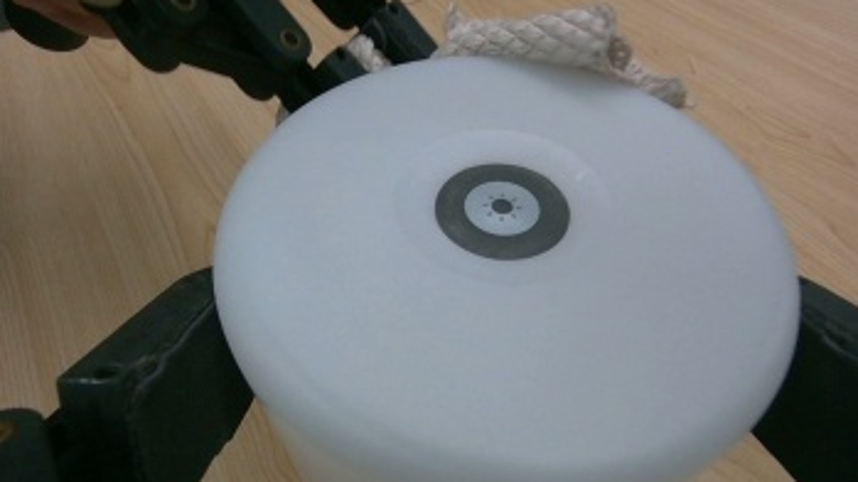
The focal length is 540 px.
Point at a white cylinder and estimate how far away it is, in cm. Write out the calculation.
Position in the image: (507, 284)
Opposite edges: (220, 302), (797, 302)
Size in the image = 797 − 220 = 577 px
Real size ≈ 7.1 cm
Depth = focal length × real size ÷ size in the image = 540 × 7.1 ÷ 577 = 6.6 cm
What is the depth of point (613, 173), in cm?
7.5
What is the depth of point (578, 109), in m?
0.083
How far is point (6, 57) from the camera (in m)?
0.324
